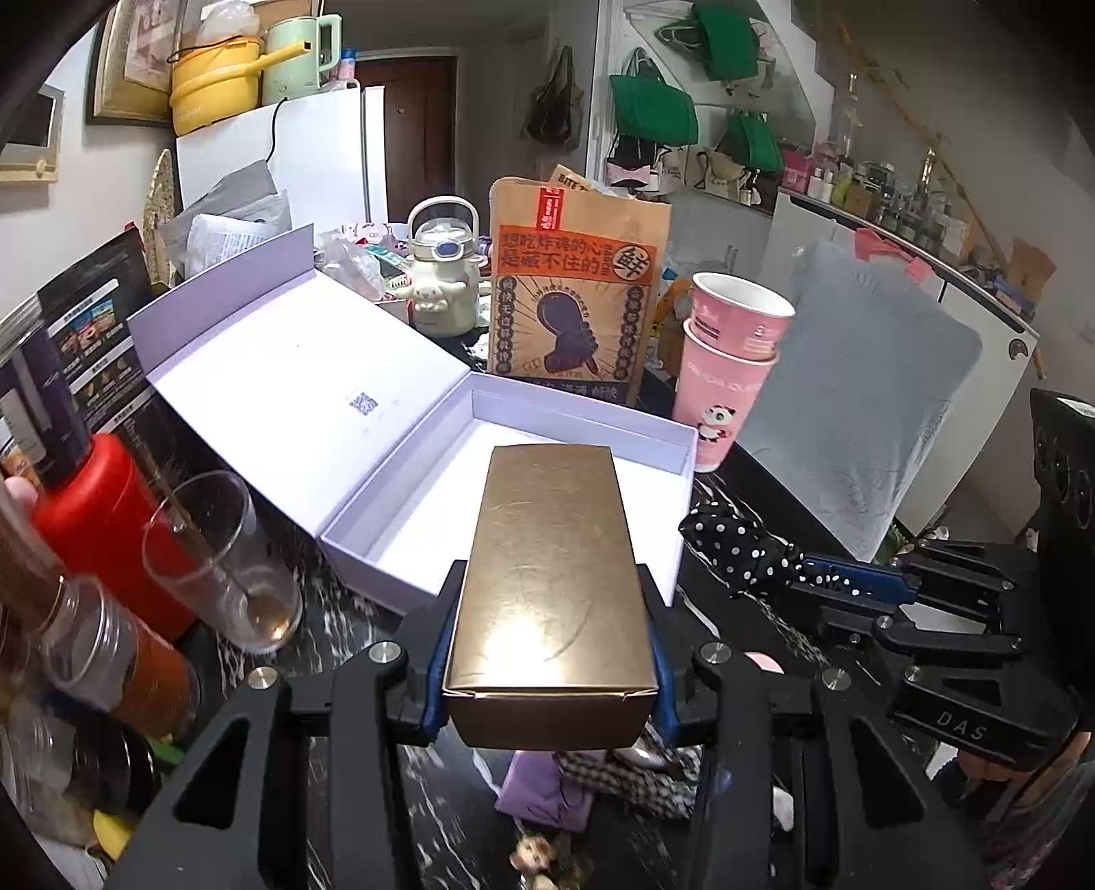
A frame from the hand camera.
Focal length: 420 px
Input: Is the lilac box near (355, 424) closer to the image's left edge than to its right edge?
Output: Yes
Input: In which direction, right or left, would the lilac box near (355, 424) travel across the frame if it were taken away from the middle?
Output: Left
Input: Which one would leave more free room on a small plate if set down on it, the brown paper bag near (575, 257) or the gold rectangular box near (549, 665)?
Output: The gold rectangular box
